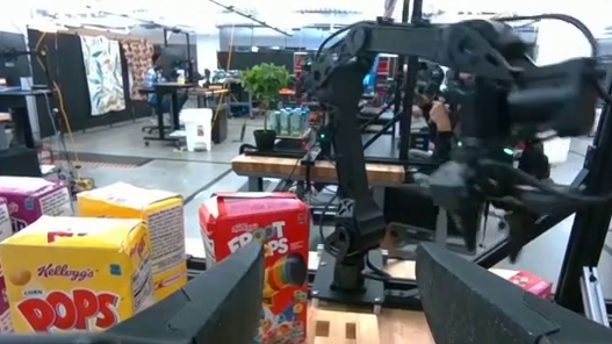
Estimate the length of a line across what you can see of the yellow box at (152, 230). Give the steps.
Real size ≈ 9.0 cm
Edges: (110, 185), (186, 266)
Size in the image = sqrt((186 - 110)^2 + (266 - 185)^2) = 111 px
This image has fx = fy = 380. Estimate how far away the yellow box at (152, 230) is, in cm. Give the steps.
Depth = focal length * real size / size in the image = 380 * 9.0 / 111 = 30.8 cm
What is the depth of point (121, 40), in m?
5.326
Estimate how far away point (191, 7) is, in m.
5.203
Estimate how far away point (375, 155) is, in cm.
179.5
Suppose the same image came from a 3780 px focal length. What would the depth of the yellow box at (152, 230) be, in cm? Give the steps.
Depth = focal length * real size / size in the image = 3780 * 9.0 / 111 = 306.5 cm
